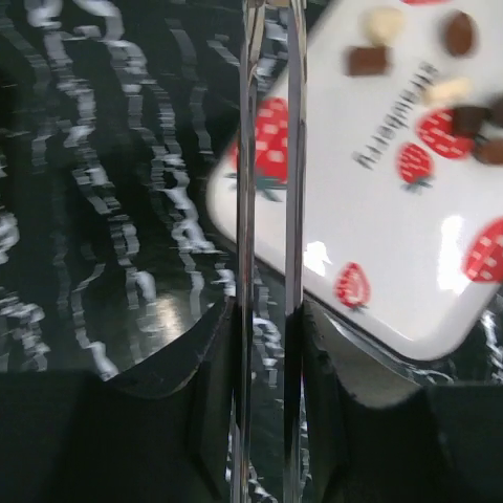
To grasp the chocolate at [365, 60], what opening width is needed, in mm? Tell me briefly.
Around 21 mm across.

Tell me how far into the scene the chocolate at [365, 60] sits, measured from the camera. Use mm. Tell me briefly.
Its depth is about 342 mm.

What's the camera's distance to the tray, in mm? Tell me briefly.
I'd estimate 363 mm.

